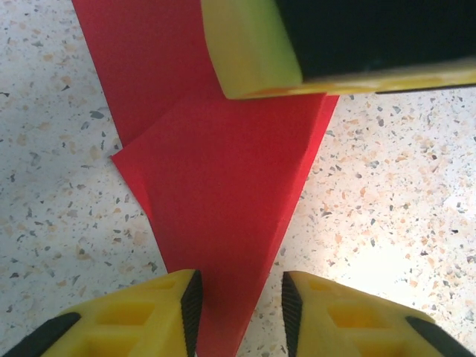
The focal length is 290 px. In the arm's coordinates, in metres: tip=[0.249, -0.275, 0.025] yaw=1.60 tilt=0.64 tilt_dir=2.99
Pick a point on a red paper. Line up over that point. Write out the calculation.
Red paper: pixel (213, 166)
Where the gripper would land: (237, 276)
Error right in the image ≈ -0.010 m
Error up in the image ≈ 0.040 m
Image right, in the arm's axes = (cos(yaw), sin(yaw)) = (cos(1.60), sin(1.60)) = (-0.029, 1.000)
Image up, in the arm's axes = (-sin(yaw), cos(yaw)) = (-1.000, -0.029)
Move = error right × image right + error up × image up = -0.010 × (-0.029, 1.000) + 0.040 × (-1.000, -0.029) = (-0.040, -0.011) m
Target = tip + move = (0.249, -0.275) + (-0.040, -0.011) = (0.209, -0.286) m
Distance to move = √((-0.040)² + (-0.011)²) = 0.041 m
Lined up already (within 0.02 m)? 0.041 ≥ 0.02, so no
